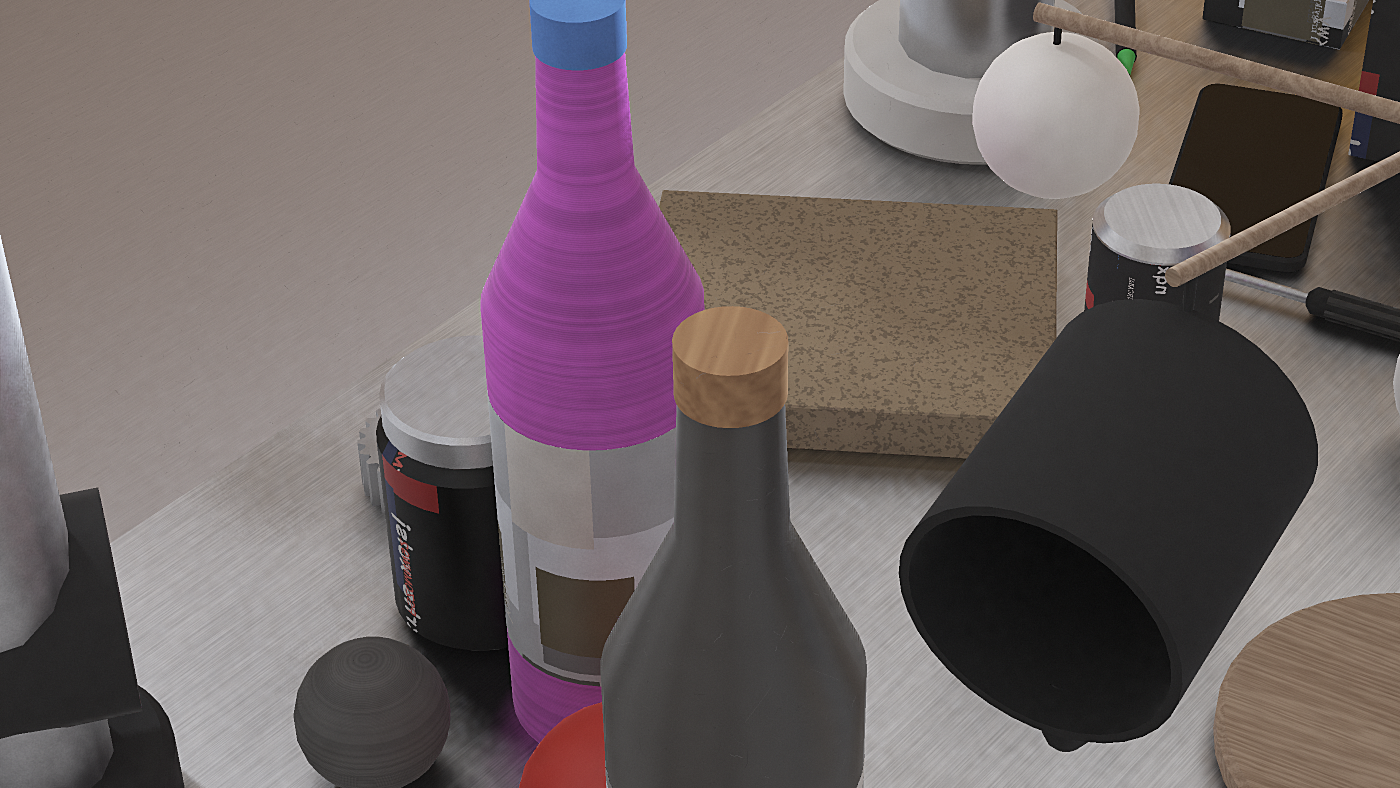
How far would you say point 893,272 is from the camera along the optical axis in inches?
46.37

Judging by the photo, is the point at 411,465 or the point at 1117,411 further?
the point at 411,465

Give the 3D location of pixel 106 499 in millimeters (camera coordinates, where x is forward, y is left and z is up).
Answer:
(2064, 467, -83)

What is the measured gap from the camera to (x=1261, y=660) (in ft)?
3.251

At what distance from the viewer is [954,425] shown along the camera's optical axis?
109.9 centimetres

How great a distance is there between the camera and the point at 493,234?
92.37 inches

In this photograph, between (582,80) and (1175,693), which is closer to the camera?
(1175,693)

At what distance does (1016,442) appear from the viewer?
2.197 feet

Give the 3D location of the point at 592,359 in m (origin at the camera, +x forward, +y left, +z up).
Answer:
(0.858, 0.035, 0.011)

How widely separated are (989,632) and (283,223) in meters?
1.731

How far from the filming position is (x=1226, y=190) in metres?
1.253

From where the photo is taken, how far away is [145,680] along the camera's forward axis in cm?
101.2

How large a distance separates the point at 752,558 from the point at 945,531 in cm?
5.2

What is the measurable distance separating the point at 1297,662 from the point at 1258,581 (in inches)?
2.47

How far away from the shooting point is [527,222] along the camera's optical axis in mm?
858

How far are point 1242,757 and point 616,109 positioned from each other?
337 mm

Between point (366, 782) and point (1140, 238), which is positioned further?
point (1140, 238)

